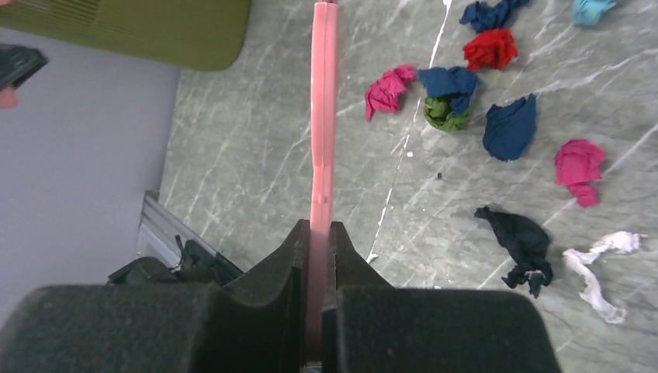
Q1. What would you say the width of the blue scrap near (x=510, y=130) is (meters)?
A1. about 0.040 m

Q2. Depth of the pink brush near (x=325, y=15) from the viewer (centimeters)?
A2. about 14.2 cm

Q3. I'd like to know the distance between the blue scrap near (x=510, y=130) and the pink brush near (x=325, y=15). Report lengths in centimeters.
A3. about 21.1 cm

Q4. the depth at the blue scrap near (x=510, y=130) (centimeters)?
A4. about 28.5 cm

